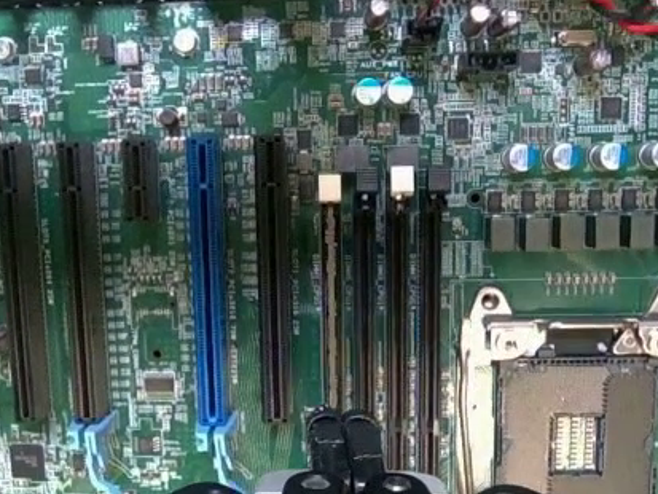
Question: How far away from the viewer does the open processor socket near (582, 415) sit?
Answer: 205 millimeters

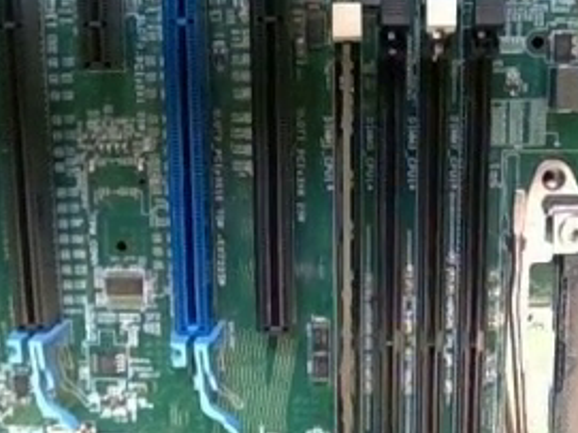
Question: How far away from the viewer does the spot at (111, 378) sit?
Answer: 220 millimeters

